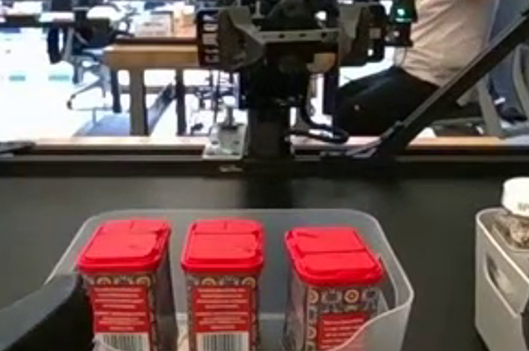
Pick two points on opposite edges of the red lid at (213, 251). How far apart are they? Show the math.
Actual span ≈ 4.3 cm
Edge pixels: (186, 249), (264, 256)
Apparent span = √((264 − 186)² + (256 − 249)²) = 78 px
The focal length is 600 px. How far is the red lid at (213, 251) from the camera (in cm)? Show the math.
Depth = focal length × actual span ÷ apparent span = 600 × 4.3 ÷ 78 = 33.1 cm
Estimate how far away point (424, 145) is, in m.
0.663
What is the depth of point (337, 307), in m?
0.311
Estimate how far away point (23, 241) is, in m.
0.482
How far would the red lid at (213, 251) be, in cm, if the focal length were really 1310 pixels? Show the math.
Depth = focal length × actual span ÷ apparent span = 1310 × 4.3 ÷ 78 = 72.2 cm
